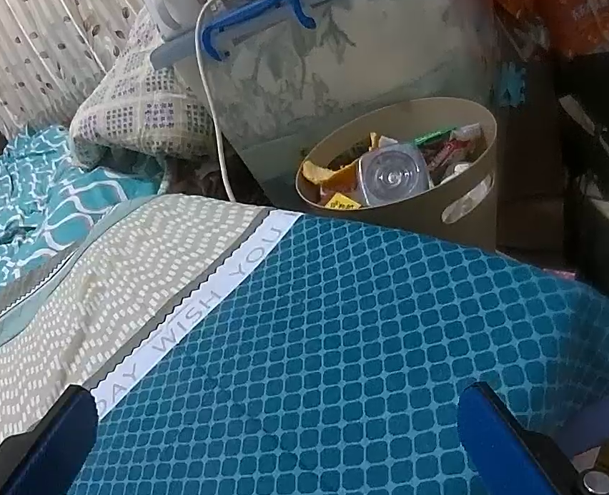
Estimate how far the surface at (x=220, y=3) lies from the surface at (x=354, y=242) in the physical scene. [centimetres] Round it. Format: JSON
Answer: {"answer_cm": 37}
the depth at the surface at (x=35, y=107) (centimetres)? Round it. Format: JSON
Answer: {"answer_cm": 188}
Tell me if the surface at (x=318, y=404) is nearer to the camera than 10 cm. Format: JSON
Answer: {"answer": false}
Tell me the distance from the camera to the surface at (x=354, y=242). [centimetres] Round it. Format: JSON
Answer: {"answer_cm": 31}
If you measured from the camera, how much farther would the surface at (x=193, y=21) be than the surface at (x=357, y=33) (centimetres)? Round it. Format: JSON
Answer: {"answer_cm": 9}
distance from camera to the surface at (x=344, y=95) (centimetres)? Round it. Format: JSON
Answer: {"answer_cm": 53}
